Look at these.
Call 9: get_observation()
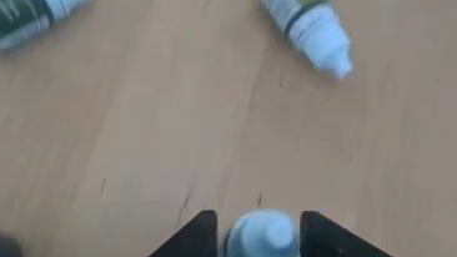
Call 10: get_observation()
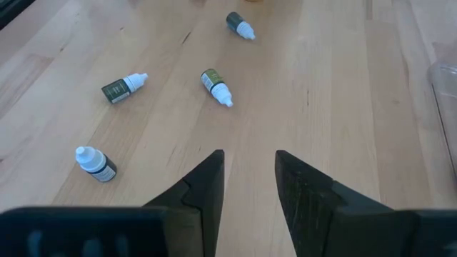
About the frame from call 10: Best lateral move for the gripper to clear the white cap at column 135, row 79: right.
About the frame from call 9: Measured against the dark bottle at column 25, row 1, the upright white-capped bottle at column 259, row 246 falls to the right in the image.
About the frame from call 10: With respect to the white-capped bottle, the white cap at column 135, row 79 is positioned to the left in the frame.
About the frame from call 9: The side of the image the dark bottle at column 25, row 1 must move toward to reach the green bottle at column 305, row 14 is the right.
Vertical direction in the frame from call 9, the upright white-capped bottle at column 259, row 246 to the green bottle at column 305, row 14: up.
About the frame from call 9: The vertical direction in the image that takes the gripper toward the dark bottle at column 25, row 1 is up.
